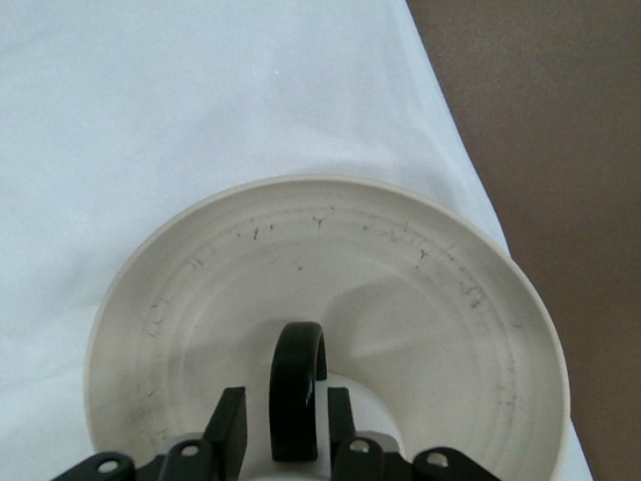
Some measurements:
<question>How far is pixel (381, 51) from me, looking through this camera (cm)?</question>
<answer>20.4 centimeters.</answer>
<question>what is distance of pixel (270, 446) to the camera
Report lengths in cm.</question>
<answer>16.2 centimeters.</answer>
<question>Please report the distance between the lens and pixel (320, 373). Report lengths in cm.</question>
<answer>20.4 centimeters.</answer>
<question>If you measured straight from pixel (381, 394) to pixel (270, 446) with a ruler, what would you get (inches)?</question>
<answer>3.2 inches.</answer>
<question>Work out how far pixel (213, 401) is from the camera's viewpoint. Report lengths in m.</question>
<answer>0.231 meters.</answer>
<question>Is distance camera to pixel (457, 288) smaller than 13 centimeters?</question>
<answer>No.</answer>
